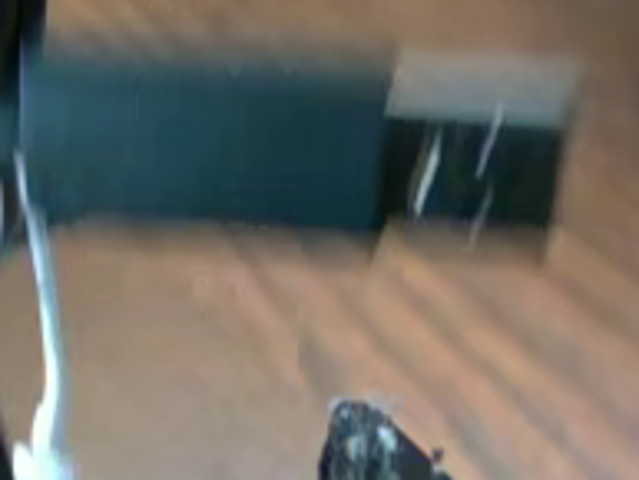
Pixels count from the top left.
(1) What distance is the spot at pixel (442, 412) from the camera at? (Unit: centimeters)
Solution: 28.2 cm
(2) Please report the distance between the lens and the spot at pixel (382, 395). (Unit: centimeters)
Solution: 29.1 cm
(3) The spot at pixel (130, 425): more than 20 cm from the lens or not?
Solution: Yes
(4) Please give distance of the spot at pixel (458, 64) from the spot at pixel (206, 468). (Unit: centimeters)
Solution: 13.1 cm
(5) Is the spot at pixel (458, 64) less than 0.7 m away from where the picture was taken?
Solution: Yes
